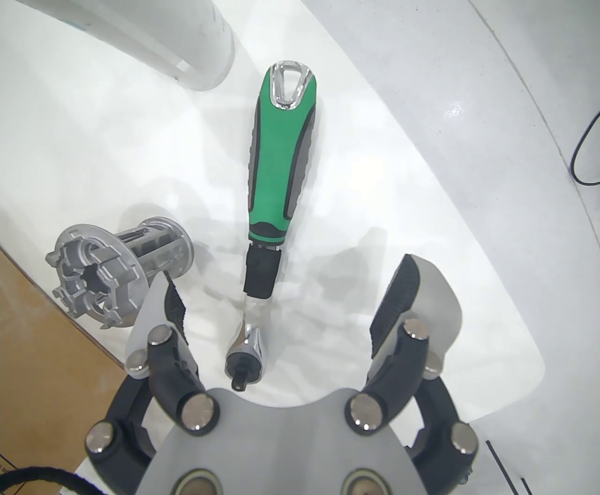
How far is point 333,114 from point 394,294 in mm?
100

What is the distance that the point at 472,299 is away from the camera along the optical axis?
0.484ft

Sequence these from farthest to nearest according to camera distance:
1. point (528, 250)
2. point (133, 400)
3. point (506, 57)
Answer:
1. point (528, 250)
2. point (506, 57)
3. point (133, 400)

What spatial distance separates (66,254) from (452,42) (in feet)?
2.80

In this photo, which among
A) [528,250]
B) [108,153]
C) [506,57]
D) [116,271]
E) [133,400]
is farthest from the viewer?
[528,250]

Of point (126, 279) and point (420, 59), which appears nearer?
point (126, 279)

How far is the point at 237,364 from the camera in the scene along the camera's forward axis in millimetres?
162

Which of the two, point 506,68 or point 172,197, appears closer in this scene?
point 172,197

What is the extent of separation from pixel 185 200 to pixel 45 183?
4.67 inches

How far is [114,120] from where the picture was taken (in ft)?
0.45

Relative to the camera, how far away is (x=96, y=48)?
12.3 cm

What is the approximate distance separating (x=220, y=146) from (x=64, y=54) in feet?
0.40

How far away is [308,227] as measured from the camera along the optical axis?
0.15 m

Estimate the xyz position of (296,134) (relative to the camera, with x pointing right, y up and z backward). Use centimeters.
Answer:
(0.1, 5.3, -10.5)

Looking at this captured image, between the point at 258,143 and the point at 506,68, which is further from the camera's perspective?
the point at 506,68

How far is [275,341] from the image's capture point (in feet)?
0.59

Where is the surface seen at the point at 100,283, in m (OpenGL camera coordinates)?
(-0.099, -0.019, -0.113)

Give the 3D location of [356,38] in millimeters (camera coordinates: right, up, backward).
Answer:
(165, 553, -559)

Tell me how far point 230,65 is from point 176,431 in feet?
0.51

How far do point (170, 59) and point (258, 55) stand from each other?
49 mm

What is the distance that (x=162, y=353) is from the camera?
2.88 inches

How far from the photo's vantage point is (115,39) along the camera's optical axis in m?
0.07

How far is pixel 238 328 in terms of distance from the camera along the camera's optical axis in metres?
0.18
